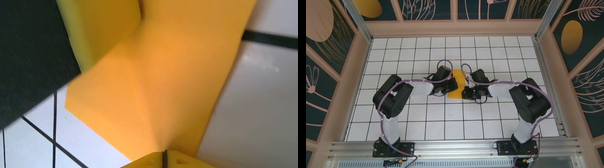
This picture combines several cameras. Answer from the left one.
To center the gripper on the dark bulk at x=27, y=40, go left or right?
left
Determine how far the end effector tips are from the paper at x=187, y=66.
around 45mm
